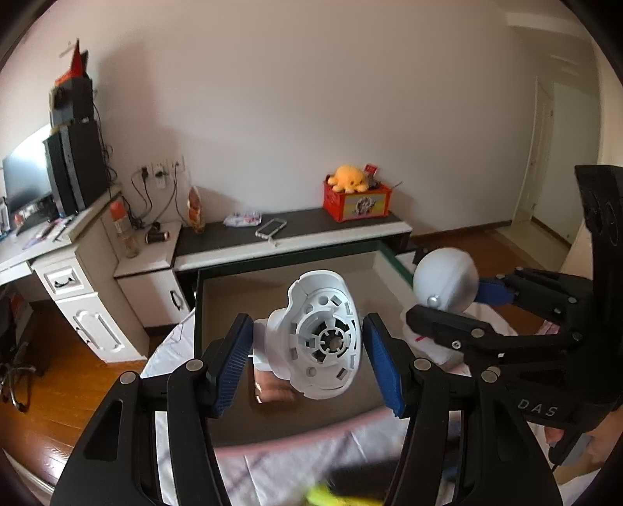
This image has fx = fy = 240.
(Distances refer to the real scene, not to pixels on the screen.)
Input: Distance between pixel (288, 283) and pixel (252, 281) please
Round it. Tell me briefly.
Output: That's roughly 2 in.
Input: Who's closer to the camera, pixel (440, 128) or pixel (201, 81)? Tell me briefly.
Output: pixel (201, 81)
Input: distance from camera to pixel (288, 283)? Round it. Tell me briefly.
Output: Around 14 in.
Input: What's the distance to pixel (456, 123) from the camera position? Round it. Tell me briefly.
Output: Pixel (456, 123) sits about 51 in away.
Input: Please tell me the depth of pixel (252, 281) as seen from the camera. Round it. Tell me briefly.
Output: Estimated at 13 in.
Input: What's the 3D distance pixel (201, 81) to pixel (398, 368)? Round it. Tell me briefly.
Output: About 47 in apart.
